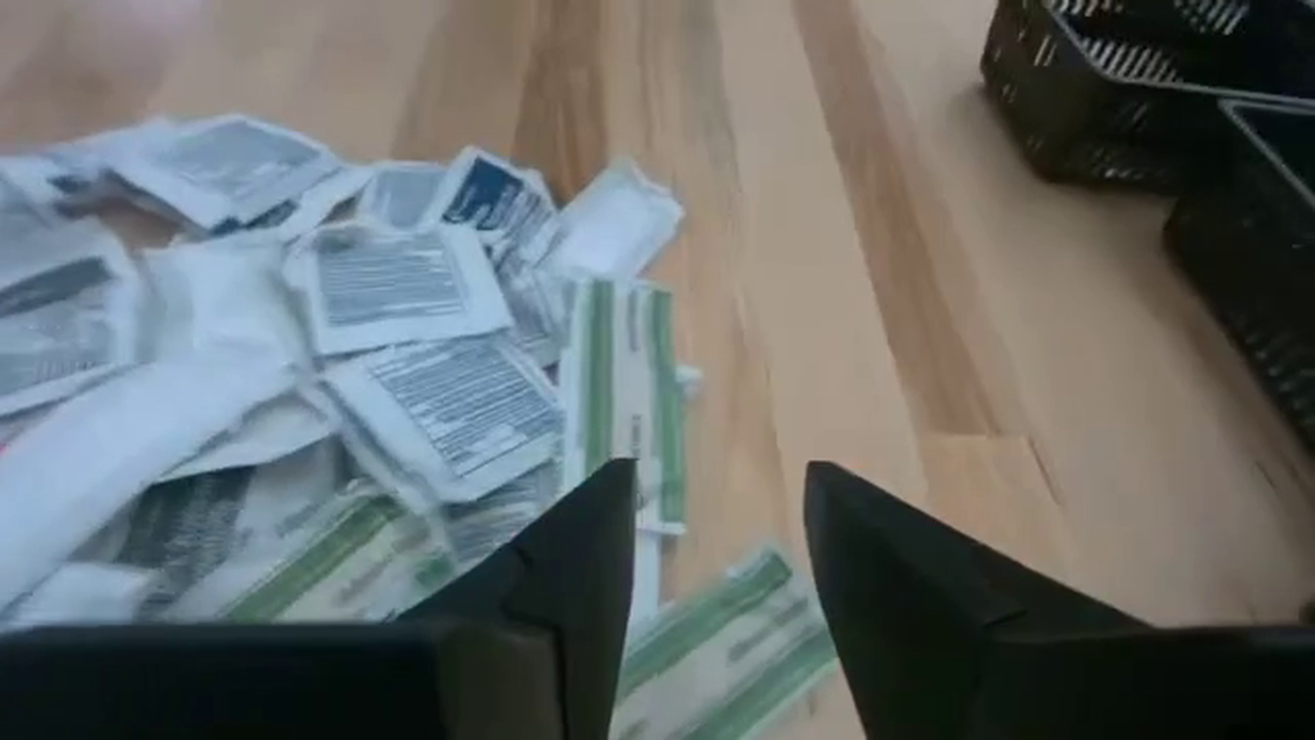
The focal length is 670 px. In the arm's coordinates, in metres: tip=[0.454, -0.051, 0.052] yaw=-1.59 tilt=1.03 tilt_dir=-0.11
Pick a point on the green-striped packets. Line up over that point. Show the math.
Green-striped packets: pixel (625, 401)
Going straight down, the gripper lands at: (663, 611)
Gap right in the image ≈ -0.012 m
Gap up in the image ≈ 0.055 m
Image right, in the arm's axes = (cos(yaw), sin(yaw)) = (cos(-1.59), sin(-1.59)) = (-0.019, -1.000)
Image up, in the arm's axes = (-sin(yaw), cos(yaw)) = (1.000, -0.019)
Move = gap right × image right + gap up × image up = -0.012 × (-0.019, -1.000) + 0.055 × (1.000, -0.019) = (0.055, 0.011) m
Target = tip + move = (0.454, -0.051) + (0.055, 0.011) = (0.509, -0.040) m
Distance to move = √(0.055² + 0.011²) = 0.056 m
Already lined up (within 0.02 m)? 0.056 ≥ 0.02, so no
